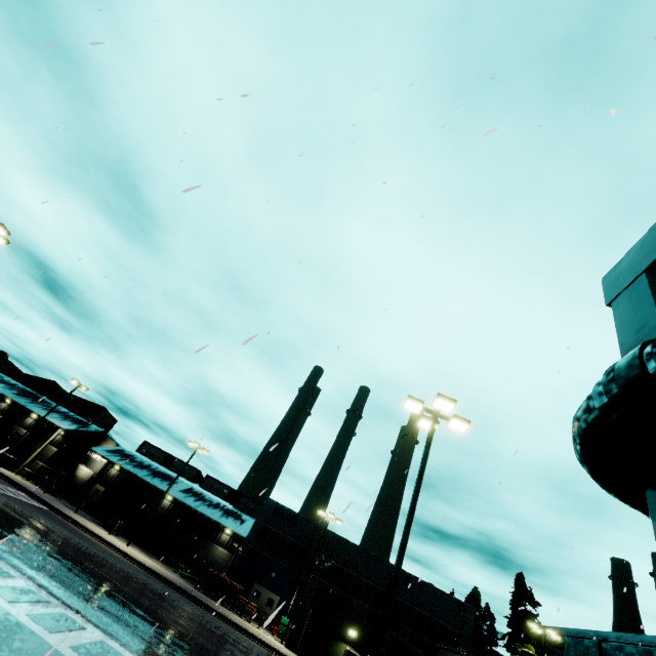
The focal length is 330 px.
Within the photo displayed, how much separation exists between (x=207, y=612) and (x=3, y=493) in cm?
1573

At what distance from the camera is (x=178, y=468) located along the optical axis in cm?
5050

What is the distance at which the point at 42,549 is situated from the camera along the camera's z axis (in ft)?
46.7

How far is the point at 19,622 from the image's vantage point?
24.8 ft

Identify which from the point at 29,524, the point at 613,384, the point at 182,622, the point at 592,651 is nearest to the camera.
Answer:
the point at 613,384

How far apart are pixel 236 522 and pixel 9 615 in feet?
125

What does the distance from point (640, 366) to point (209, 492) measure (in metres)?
54.9

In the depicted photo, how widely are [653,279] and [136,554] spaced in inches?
1468

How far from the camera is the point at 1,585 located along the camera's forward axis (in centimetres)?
879

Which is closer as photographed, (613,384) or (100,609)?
(613,384)

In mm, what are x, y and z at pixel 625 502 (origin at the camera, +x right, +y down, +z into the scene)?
(4897, 2874, 5395)

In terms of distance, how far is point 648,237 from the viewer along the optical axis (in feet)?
22.2

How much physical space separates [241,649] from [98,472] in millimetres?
39803

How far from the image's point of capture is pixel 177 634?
45.0ft

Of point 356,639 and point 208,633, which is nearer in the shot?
point 208,633

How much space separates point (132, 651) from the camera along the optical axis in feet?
31.5

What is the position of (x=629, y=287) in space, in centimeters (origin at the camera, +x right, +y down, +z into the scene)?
(625, -84, 679)

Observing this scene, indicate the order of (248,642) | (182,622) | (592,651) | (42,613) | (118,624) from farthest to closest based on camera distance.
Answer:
(592,651) → (248,642) → (182,622) → (118,624) → (42,613)

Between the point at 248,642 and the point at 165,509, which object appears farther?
the point at 165,509

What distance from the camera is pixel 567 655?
45.2m

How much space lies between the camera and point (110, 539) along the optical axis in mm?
27000

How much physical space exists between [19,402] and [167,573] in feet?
97.0

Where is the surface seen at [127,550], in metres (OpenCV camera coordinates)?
(-16.22, 18.04, 26.55)
